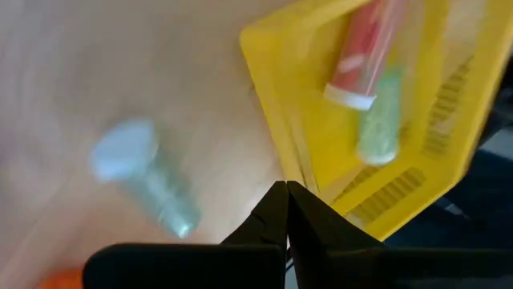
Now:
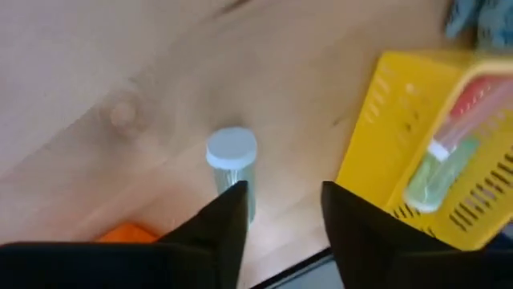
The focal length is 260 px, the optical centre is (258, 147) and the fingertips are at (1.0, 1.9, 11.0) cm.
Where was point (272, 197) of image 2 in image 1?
[216, 191]
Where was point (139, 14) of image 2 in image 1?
out of view
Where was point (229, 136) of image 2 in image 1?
[117, 137]
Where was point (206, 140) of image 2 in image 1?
[95, 149]
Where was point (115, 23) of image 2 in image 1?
out of view
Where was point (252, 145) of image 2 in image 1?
[147, 140]
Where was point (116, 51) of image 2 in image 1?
out of view
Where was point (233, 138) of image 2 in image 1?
[122, 139]
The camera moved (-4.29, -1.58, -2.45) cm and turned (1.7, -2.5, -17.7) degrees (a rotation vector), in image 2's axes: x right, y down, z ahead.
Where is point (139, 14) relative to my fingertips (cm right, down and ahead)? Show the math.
In image 1: out of view, so can't triangulate
Depth by eye ≈ 11.2 cm
Right of the camera = (x − centre x) × depth ÷ focal length = (139 − 258) × 11.2 ÷ 260 = -5.1 cm
Down from the camera = (y − centre y) × depth ÷ focal length = (14 − 147) × 11.2 ÷ 260 = -5.7 cm
From the fingertips = (right, down, depth) − fingertips = (-5.1, -5.7, 11.2) − (1.0, 1.9, 11.0) = (-6.1, -7.6, 0.2) cm
Between the fingers? no
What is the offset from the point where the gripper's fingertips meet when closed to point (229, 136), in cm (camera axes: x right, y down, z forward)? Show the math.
In image 1: (117, 137)
Lens distortion: small
With the camera's turn undone = (117, 137) rotated by (-1.7, 2.5, 17.7) degrees = (140, 105)
Disparity in x = 140 − 229 = -89 px
Pixels from centre = 140 − 258 = -118 px
Depth = (focal length × move right − pixels from centre × move ahead) ÷ disparity = (260 × (-4.29) − (-118) × (-2.45)) ÷ (-89) = (-1115.4 − 289.1) ÷ (-89) = -1404.5 ÷ (-89) = 15.8 cm
Right of the camera = (x − centre x) × depth ÷ focal length = (229 − 258) × 15.8 ÷ 260 = -1.8 cm
Down from the camera = (y − centre y) × depth ÷ focal length = (136 − 147) × 15.8 ÷ 260 = -0.7 cm
From the fingertips = (right, down, depth) − fingertips = (-1.8, -0.7, 15.8) − (1.0, 1.9, 11.0) = (-2.8, -2.6, 4.8) cm
Between the fingers? no
